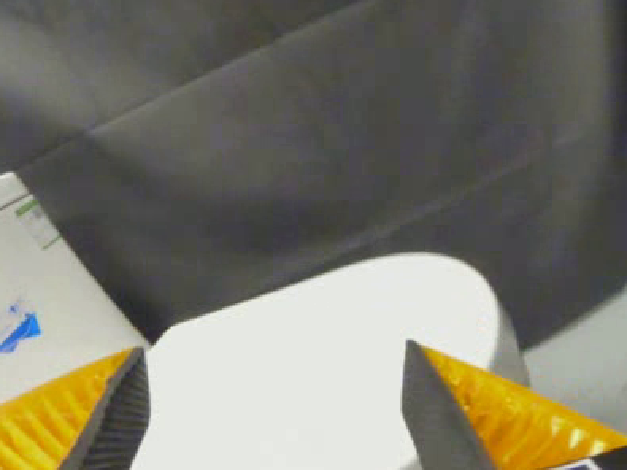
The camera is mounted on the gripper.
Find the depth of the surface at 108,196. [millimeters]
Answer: I'd say 749 mm.
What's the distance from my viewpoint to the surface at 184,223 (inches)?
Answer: The camera is 30.2 in from the surface at 184,223.
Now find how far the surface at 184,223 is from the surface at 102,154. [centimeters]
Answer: ~17.3 cm
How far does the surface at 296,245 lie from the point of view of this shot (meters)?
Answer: Roughly 0.787 m from the viewpoint.
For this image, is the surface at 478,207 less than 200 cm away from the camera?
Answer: yep
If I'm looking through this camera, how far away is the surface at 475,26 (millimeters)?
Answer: 683 mm.
